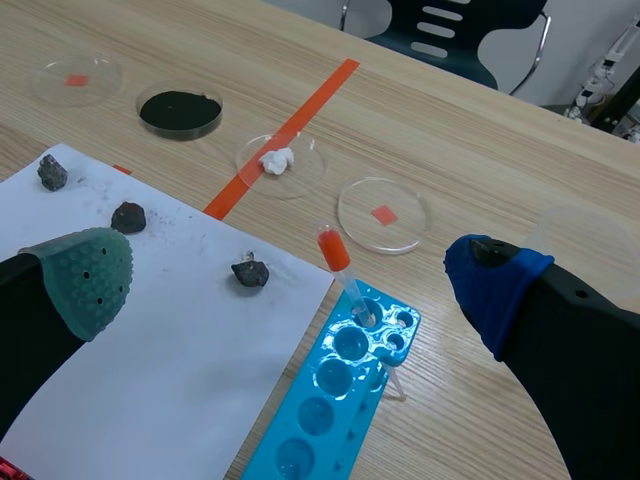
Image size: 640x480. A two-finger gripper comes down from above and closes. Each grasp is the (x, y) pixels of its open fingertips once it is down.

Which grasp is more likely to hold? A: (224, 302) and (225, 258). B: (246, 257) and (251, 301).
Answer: B

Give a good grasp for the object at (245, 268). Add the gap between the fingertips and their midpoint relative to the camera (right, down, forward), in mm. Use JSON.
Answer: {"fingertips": [[246, 257], [255, 301]], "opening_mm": 41, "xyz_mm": [-60, 33, 314]}

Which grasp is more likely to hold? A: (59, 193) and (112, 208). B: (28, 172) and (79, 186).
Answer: B

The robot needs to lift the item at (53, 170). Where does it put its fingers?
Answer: [[29, 182], [80, 174]]

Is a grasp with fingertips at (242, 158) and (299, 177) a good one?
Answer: Yes

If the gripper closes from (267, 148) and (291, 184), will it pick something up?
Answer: Yes

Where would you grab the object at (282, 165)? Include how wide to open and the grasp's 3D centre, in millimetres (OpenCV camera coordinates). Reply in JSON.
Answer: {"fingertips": [[243, 170], [309, 158]], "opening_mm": 69, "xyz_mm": [-49, -74, 392]}

